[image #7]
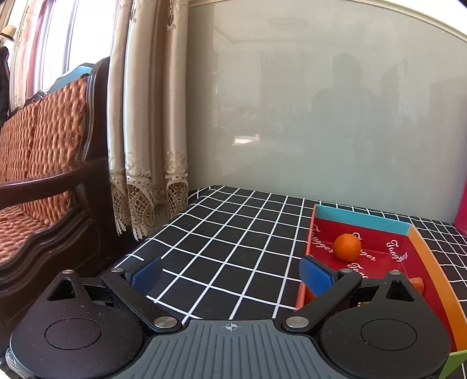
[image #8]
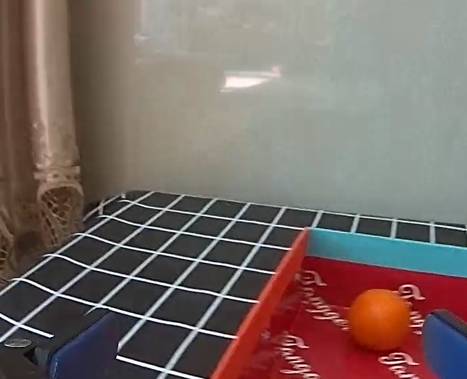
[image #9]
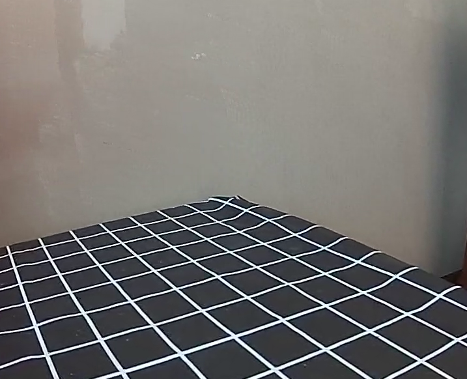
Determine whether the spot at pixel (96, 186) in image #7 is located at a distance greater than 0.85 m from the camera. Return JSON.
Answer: {"value": false}
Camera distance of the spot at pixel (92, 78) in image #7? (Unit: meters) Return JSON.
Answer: {"value_m": 0.510}
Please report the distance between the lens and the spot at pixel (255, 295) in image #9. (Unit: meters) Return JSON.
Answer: {"value_m": 0.368}
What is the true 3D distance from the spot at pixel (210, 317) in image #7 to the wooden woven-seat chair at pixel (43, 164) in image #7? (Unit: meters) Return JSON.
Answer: {"value_m": 0.840}
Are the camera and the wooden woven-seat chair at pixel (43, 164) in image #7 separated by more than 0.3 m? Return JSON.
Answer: {"value": true}
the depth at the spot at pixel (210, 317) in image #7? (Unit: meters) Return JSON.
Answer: {"value_m": 0.187}
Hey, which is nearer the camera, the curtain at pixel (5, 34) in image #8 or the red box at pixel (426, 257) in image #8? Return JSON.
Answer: {"value": "red box"}
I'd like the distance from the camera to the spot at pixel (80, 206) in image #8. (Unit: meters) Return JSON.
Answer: {"value_m": 0.624}
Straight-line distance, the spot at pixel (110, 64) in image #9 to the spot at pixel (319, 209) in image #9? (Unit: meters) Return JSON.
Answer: {"value_m": 0.404}
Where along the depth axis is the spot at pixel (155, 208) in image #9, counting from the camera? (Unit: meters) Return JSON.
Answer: {"value_m": 0.642}
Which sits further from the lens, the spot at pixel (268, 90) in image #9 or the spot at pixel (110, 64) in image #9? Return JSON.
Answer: {"value": "spot at pixel (268, 90) in image #9"}
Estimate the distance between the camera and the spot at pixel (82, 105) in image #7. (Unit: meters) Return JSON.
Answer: {"value_m": 0.534}
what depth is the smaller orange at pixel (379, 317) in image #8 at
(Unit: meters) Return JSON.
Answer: {"value_m": 0.281}
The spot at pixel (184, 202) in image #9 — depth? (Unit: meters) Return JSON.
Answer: {"value_m": 0.661}
